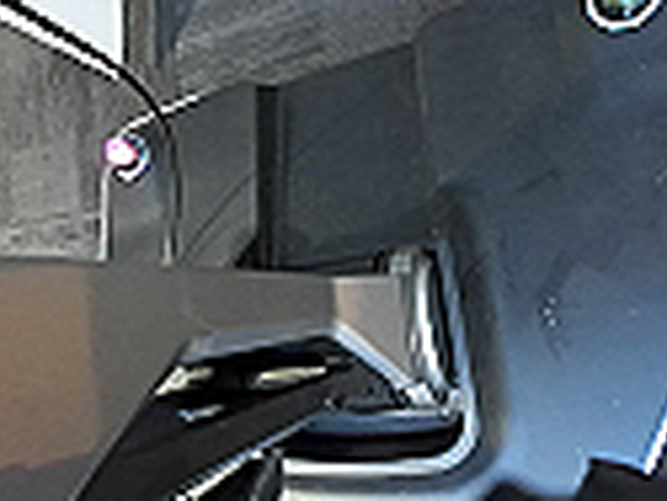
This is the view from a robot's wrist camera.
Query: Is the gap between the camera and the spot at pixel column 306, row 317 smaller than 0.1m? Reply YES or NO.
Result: NO
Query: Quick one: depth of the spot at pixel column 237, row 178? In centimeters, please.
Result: 51.9cm
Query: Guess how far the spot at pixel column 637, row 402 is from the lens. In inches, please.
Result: 12.7in
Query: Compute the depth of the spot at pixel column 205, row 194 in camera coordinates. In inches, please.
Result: 21.0in
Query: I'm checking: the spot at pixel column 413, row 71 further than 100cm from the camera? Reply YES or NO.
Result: NO
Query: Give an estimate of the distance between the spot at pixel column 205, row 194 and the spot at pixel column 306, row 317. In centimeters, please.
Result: 35.4cm
